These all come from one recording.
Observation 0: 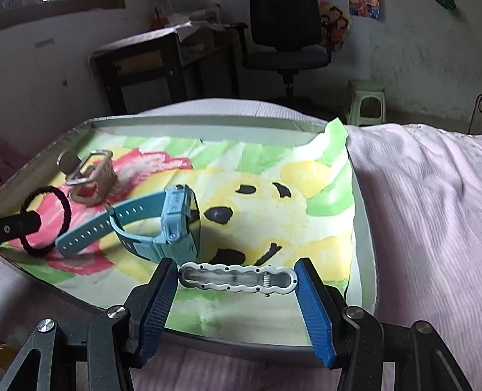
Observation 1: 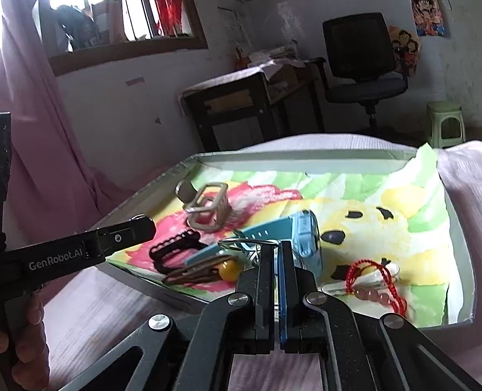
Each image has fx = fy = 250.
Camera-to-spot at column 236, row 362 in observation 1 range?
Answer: ~132 mm
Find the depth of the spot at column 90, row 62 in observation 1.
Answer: ~657 mm
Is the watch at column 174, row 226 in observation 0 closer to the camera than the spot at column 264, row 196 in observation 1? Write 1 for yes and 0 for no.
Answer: 1
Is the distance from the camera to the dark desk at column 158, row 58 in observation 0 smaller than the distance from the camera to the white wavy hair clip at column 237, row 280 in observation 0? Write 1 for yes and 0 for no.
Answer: 0
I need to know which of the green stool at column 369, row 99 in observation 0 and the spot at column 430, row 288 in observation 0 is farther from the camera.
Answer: The green stool at column 369, row 99 in observation 0
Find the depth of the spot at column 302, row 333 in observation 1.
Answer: ~67 mm
